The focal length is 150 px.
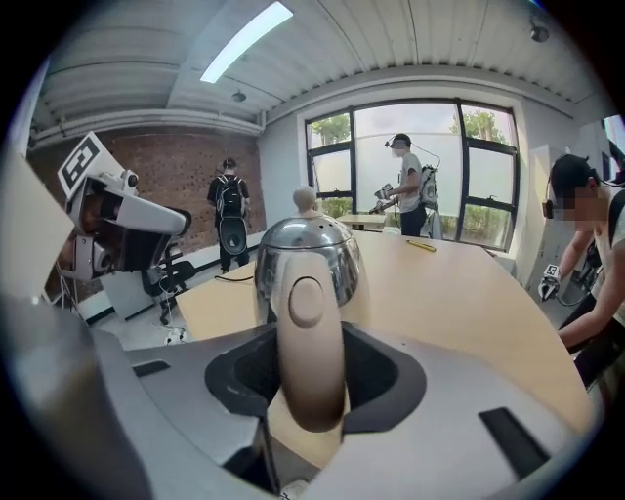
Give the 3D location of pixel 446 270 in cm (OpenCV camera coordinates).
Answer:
(45.1, 6.6, 41.2)

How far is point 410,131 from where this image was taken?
5.178 ft

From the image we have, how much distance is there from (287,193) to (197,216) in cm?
167.2

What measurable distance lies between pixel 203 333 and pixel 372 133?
280.8 cm

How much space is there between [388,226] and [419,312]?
231.1 cm

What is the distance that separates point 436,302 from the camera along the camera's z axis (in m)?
0.28

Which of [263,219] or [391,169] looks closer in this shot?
[391,169]

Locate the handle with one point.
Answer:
[310, 352]

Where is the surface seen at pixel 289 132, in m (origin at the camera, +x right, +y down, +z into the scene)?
(-0.492, -2.170, 2.246)

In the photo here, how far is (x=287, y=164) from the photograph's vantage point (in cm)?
251.2

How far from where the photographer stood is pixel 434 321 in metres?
0.23

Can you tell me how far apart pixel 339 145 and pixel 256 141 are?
70.74 inches

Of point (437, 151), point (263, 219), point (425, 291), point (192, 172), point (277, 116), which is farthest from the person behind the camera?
point (263, 219)

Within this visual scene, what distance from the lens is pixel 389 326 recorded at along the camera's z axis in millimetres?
245

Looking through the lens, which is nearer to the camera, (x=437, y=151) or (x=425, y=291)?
(x=425, y=291)

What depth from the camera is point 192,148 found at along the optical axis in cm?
166.9

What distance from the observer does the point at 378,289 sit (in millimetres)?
361

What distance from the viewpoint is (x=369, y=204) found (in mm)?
2306
